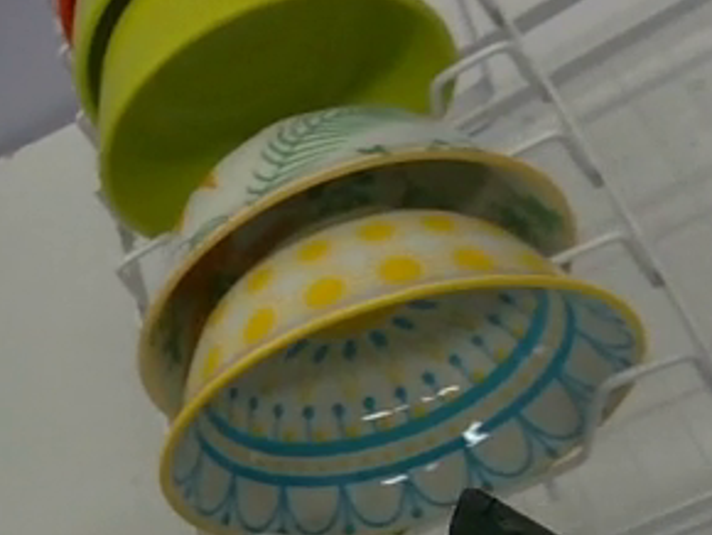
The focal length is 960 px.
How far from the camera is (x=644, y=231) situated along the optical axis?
1.784ft

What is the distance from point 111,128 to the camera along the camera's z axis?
0.27 metres

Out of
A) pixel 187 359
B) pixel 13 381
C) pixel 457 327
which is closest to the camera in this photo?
pixel 187 359

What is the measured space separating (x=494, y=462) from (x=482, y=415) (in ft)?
0.05

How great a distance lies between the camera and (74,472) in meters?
0.61

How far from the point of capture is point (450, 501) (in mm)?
270

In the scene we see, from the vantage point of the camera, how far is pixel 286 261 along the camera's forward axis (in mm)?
222

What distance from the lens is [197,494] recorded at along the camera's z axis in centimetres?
23.1

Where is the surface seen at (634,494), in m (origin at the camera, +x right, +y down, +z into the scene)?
(0.135, 0.112, 0.482)

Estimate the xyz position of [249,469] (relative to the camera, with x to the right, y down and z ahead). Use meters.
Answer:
(-0.028, 0.053, 0.247)

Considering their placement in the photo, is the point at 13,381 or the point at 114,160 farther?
the point at 13,381

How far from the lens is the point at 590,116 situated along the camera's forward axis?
58.7cm

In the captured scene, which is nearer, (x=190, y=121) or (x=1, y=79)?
(x=190, y=121)

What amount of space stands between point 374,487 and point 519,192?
3.48 inches

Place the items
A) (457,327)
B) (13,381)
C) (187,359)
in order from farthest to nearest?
(13,381)
(457,327)
(187,359)

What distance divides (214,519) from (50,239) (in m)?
0.52

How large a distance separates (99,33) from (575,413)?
177 millimetres

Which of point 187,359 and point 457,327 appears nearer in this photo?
point 187,359

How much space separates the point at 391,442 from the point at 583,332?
0.06 metres

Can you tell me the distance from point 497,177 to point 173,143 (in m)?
0.10

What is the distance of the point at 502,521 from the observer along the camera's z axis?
0.13 meters

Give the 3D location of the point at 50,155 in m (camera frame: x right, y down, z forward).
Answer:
(-0.242, -0.089, 0.747)

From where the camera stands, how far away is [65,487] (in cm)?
60.5
